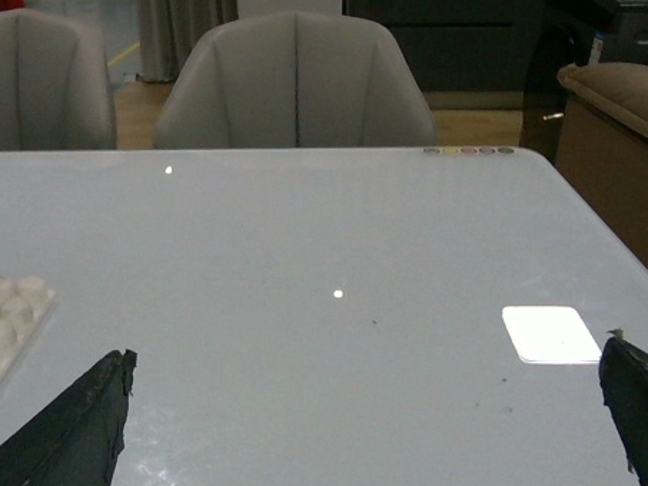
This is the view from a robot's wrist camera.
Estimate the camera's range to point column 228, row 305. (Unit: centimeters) About 54.8 cm from the camera.
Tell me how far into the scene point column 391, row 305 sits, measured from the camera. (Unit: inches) About 21.7 in from the camera.
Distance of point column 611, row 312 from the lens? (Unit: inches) Roughly 21.6 in.
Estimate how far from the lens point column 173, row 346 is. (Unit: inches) About 19.5 in from the camera.
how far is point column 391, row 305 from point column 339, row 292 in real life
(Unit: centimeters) The distance is about 5.3 cm.
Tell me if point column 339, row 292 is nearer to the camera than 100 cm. yep
